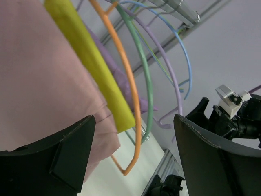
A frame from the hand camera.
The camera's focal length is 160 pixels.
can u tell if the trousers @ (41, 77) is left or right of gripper left
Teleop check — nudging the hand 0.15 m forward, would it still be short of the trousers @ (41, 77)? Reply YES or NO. NO
